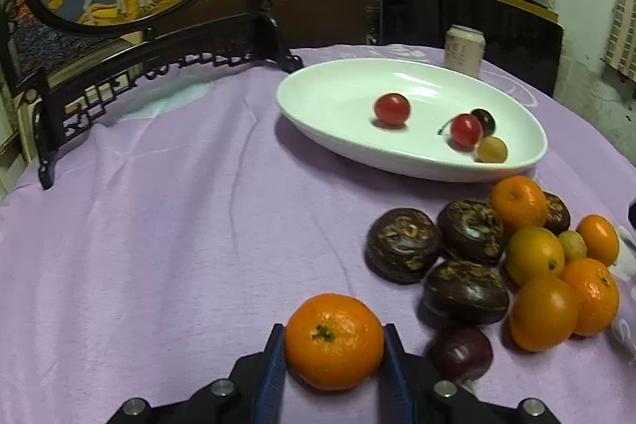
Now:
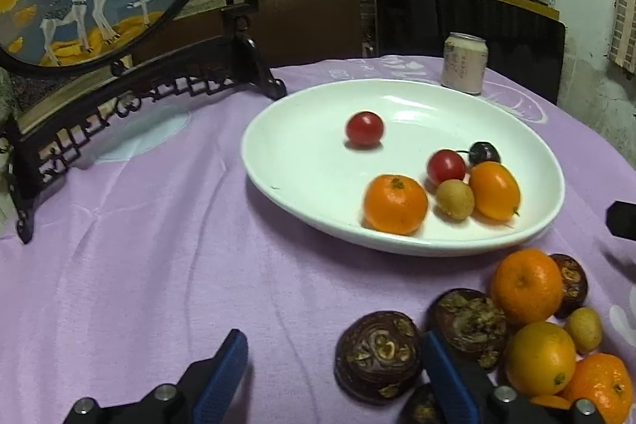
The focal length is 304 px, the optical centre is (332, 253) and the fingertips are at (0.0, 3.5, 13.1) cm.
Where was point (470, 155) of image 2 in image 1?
[468, 117]
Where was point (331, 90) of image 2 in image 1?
[350, 64]
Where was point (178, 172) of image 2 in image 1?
[209, 123]
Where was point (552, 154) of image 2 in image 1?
[538, 123]
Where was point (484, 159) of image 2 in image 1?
[481, 122]
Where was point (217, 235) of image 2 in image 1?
[253, 164]
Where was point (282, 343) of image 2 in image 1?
[318, 238]
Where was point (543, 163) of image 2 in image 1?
[529, 128]
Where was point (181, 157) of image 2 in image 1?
[209, 113]
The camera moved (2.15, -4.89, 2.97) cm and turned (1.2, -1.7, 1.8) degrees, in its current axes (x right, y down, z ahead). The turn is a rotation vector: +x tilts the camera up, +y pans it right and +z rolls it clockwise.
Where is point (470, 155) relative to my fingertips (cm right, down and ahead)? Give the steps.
Same point in image 1: (468, 117)
Lens distortion: too large to triangulate
Depth ≈ 21.3 cm
Right of the camera ≈ 10.9 cm
Down from the camera ≈ -7.7 cm
Offset = (right, down, depth) - fingertips = (10.9, -7.7, 21.3) - (0.0, 3.5, 13.1) = (10.9, -11.2, 8.2) cm
Between the fingers? no
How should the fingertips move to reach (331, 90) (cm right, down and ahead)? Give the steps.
Same point in image 1: (350, 64)
Lens distortion: too large to triangulate
Depth ≈ 28.7 cm
Right of the camera ≈ -0.1 cm
Down from the camera ≈ -17.2 cm
Offset = (right, down, depth) - fingertips = (-0.1, -17.2, 28.7) - (0.0, 3.5, 13.1) = (-0.1, -20.7, 15.6) cm
Between the fingers? no
